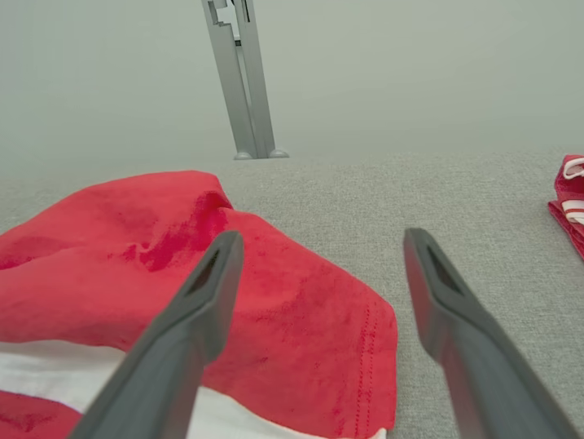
How far back from the lens is the spot at x=71, y=379, in inches? Digits only.
=> 8.4
Distance of the spot at x=108, y=135 from the lens, in inches? Digits only.
=> 31.5
the camera and the spot at x=14, y=216 more than 11 in apart? (yes/no)
=> yes
